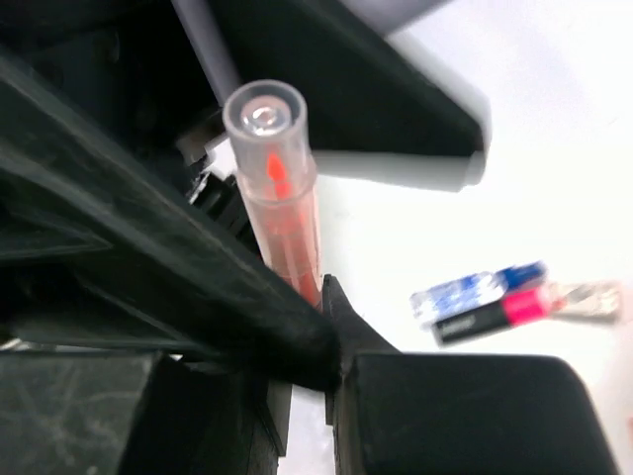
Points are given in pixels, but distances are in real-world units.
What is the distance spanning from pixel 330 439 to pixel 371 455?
1.54 inches

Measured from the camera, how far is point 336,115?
0.091 meters

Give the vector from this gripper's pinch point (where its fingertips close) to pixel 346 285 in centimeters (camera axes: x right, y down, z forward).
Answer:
(3.2, 4.3, 32.4)

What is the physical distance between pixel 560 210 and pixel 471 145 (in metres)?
0.382

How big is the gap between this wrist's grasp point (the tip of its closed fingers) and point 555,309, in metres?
0.298

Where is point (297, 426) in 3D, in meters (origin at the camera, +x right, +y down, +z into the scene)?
(-0.031, 0.212, 0.428)

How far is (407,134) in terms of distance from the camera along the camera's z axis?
3.27 inches

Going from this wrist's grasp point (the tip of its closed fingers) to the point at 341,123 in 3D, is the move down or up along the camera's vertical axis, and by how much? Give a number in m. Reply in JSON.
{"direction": "up", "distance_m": 0.045}

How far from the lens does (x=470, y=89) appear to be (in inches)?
19.72

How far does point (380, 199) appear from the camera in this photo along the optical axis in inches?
19.63

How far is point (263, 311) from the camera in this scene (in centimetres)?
7.1

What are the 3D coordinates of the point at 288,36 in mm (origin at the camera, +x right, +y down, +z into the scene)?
(-8, -44, 85)

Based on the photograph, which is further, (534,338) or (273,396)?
(534,338)

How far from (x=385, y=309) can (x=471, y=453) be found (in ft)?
1.377

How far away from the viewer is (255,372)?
2.69 inches

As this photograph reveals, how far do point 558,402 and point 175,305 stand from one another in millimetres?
64

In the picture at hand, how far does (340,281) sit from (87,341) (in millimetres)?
405

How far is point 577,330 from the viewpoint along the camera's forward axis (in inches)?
13.74

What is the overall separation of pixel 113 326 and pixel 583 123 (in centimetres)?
48.9

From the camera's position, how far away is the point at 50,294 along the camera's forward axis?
0.088 meters

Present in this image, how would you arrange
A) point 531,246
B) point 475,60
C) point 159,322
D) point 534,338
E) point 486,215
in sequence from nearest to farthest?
point 159,322
point 534,338
point 531,246
point 486,215
point 475,60

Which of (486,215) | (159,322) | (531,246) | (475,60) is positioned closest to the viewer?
(159,322)

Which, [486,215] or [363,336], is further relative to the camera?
[486,215]

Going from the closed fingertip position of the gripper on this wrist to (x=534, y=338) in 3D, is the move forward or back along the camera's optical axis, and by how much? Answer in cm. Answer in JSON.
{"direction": "forward", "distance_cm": 21.3}

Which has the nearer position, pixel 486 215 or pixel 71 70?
pixel 71 70

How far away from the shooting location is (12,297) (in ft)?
0.286

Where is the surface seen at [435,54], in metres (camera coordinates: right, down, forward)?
(0.158, -0.257, 0.551)
